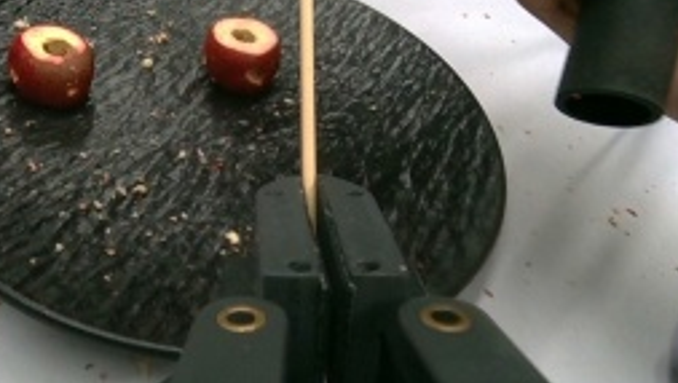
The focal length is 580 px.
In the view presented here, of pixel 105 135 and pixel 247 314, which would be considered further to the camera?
pixel 105 135

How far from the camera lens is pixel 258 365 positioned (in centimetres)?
6.3

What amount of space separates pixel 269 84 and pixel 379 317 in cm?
17.5

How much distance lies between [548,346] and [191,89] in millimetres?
155

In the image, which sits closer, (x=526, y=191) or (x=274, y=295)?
(x=274, y=295)

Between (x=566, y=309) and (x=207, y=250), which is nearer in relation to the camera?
(x=207, y=250)

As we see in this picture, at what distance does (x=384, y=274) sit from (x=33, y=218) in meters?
0.120

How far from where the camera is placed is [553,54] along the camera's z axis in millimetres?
343

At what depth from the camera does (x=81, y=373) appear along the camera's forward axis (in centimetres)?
14.5

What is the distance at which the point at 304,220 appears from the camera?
9.3cm

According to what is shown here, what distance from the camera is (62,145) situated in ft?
0.599

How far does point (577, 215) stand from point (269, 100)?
0.431 ft

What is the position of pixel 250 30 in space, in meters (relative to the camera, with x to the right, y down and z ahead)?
(-0.036, -0.064, 0.229)

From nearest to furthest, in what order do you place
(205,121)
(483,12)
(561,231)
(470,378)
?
1. (470,378)
2. (205,121)
3. (561,231)
4. (483,12)

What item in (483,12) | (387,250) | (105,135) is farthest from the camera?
(483,12)

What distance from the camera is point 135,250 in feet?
0.527

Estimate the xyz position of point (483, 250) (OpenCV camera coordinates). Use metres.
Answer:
(0.043, 0.018, 0.186)

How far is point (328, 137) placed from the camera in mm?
226

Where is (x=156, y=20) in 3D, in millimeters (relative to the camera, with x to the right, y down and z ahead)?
(-80, -75, 246)

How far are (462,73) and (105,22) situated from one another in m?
0.173

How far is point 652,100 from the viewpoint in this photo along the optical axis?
0.144 m

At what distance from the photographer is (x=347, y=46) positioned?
0.264 meters

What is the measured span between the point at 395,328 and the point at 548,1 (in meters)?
0.130
